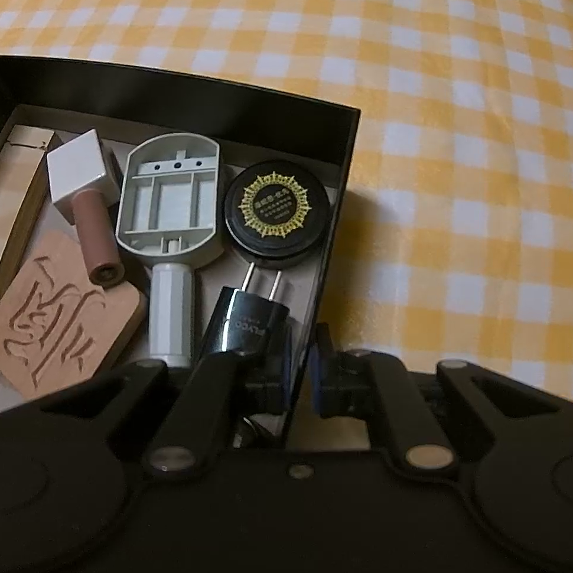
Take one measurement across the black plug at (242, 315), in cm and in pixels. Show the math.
Physical size ≈ 2.7 cm
Opposite edges: (216, 305), (275, 328)
Size in the image = √((275 - 216)² + (328 - 305)²) = 63 px
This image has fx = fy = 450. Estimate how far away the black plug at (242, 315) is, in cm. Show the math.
Depth = focal length · physical size / size in the image = 450 · 2.7 / 63 = 19.3 cm
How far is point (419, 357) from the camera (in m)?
0.195
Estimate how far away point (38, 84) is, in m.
0.192
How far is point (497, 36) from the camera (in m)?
0.257
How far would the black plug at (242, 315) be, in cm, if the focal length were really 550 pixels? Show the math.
Depth = focal length · physical size / size in the image = 550 · 2.7 / 63 = 23.6 cm
